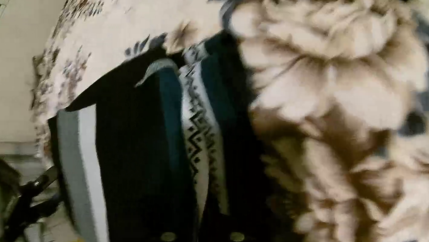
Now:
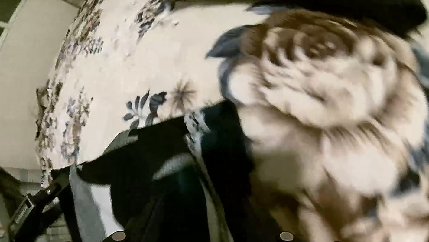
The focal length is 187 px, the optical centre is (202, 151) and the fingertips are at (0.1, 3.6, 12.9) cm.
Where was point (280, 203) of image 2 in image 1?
[284, 133]
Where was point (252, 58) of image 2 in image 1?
out of view
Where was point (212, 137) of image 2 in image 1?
[212, 63]
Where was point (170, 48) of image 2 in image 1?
out of view
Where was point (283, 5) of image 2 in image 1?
out of view
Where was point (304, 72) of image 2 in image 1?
[307, 10]
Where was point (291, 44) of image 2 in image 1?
out of view
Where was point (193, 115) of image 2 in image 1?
[193, 46]
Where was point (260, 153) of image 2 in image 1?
[262, 82]
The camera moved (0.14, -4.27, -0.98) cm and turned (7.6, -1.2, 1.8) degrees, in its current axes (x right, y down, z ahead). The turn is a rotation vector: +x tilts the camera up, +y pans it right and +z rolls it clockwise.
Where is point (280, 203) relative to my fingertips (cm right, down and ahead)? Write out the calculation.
Same point in image 1: (284, 133)
Lens distortion: too large to triangulate
Depth: about 14.5 cm
Right of the camera: about 6.7 cm
Down from the camera: about 4.4 cm
From the fingertips = (right, down, depth) - fingertips = (6.7, 4.4, 14.5) - (0.1, 3.6, 12.9) = (6.6, 0.8, 1.6) cm
Between the fingers? no
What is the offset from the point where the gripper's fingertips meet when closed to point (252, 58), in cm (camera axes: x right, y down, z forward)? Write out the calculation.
Same point in image 1: out of view, so can't triangulate
Depth: about 16.5 cm
Right of the camera: about 5.0 cm
Down from the camera: about -9.3 cm
From the fingertips = (right, down, depth) - fingertips = (5.0, -9.3, 16.5) - (0.1, 3.6, 12.9) = (4.9, -12.9, 3.6) cm
Between the fingers? no
